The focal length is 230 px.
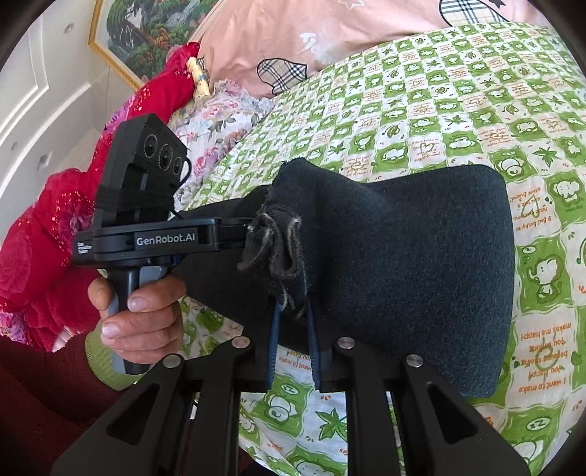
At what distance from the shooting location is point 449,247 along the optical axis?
3.20 inches

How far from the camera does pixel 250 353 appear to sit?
74 mm

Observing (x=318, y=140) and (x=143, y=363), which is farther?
(x=318, y=140)

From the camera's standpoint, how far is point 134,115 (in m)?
0.49

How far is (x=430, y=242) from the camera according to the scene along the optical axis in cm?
8.7

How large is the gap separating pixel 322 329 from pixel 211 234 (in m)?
0.07

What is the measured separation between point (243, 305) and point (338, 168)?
0.608 feet

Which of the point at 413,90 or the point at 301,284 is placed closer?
the point at 301,284

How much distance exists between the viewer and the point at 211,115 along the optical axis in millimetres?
585

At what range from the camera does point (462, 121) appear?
0.552 feet

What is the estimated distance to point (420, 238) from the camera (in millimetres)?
91

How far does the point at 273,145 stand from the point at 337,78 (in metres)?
0.22

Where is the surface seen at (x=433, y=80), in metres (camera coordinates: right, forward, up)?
(0.226, 0.232, 0.254)

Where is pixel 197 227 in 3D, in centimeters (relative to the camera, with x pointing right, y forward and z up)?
(-4.8, 10.8, 0.7)

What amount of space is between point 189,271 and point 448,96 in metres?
0.43

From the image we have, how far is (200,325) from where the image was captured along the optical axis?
216 mm

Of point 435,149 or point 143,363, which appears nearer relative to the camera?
point 143,363

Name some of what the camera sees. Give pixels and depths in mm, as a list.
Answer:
- bed (457,121): 173 mm
